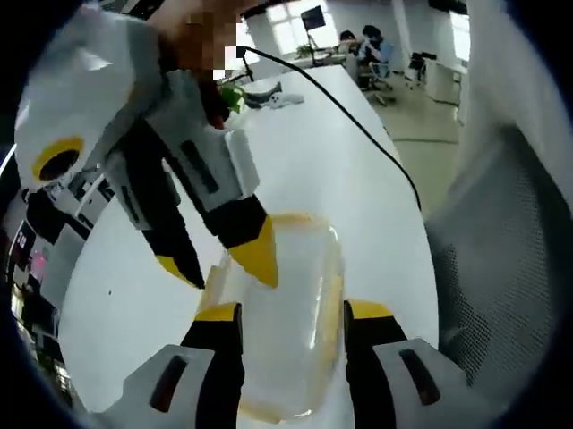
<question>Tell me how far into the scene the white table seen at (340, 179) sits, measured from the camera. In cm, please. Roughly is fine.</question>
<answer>That's 30 cm.</answer>
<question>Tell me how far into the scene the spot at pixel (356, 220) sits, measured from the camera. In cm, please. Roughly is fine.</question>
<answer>That's 24 cm.</answer>
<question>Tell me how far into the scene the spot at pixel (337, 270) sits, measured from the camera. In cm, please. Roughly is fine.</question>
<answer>That's 21 cm.</answer>
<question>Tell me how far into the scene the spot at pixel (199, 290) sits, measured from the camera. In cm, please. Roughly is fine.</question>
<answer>That's 23 cm.</answer>
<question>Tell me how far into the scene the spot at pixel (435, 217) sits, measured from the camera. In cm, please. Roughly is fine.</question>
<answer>That's 21 cm.</answer>
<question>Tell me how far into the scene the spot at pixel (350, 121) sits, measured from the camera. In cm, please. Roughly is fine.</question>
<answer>That's 43 cm.</answer>
